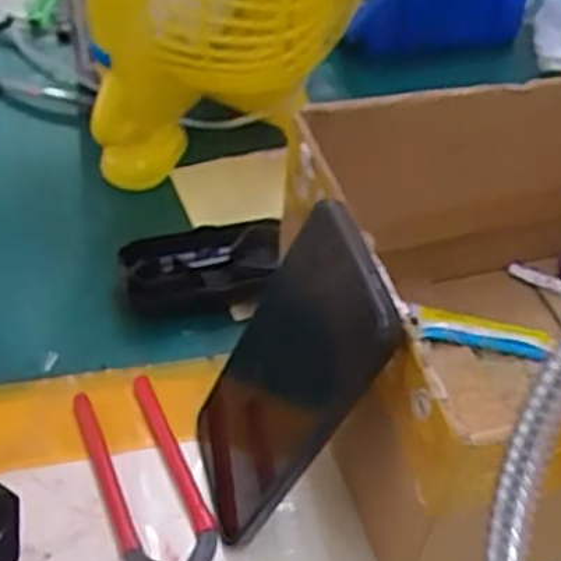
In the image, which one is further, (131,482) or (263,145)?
(263,145)

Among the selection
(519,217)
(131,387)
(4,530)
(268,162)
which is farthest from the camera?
(268,162)

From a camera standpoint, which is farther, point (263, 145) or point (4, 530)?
point (263, 145)

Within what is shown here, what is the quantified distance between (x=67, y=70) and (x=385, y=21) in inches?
10.19

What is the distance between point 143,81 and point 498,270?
25.1cm

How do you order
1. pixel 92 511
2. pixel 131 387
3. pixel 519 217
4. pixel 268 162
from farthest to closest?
pixel 268 162 > pixel 519 217 > pixel 131 387 > pixel 92 511

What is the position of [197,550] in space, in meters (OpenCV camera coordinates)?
(-0.039, 0.127, 0.372)

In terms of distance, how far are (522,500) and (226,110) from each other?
51.2cm

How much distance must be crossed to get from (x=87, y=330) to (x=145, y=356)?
0.037 meters

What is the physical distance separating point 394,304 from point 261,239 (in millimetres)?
215

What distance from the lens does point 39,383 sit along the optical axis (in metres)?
0.435

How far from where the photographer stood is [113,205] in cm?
54.1

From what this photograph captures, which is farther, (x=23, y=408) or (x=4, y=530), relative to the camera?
(x=23, y=408)

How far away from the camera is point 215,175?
0.580 metres

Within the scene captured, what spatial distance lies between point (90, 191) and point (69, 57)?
0.443 ft

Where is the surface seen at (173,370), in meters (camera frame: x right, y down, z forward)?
(-0.060, 0.050, 0.446)

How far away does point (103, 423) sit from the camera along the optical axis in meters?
0.419

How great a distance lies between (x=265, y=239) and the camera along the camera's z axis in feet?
1.626

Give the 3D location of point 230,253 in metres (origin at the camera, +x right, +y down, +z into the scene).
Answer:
(-0.031, -0.017, 0.497)

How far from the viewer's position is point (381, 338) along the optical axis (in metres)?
0.287

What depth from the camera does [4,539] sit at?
0.247 meters

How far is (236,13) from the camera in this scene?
1.408 ft

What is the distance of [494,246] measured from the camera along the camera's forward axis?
498 millimetres
